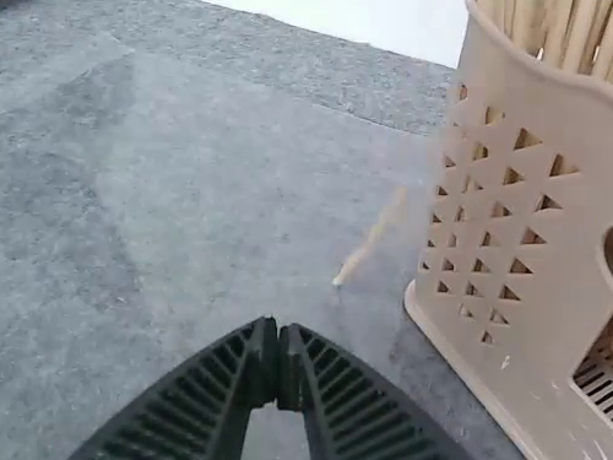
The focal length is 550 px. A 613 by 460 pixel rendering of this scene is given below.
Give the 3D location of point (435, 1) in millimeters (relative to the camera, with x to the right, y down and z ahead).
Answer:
(105, -185, 445)

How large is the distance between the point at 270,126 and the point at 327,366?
0.30 meters

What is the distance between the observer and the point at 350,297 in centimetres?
28.9

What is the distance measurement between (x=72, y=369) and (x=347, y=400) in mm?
193

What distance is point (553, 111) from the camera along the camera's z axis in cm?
15.4

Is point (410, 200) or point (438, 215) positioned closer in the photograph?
point (438, 215)

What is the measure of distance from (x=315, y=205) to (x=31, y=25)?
322 millimetres

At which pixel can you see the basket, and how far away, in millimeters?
(530, 212), 176 millimeters

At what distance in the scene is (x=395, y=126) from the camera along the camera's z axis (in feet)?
1.31

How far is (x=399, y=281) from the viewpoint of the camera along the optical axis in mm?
298

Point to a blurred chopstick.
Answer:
(369,242)

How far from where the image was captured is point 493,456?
233mm

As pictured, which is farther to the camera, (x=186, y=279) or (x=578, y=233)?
(x=186, y=279)

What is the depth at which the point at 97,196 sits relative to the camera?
333 millimetres

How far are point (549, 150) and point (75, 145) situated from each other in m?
0.30

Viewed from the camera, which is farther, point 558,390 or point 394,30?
point 394,30

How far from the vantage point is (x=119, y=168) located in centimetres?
35.2

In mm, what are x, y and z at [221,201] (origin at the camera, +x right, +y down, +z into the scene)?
(-52, -17, 338)

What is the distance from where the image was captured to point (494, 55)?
173 millimetres
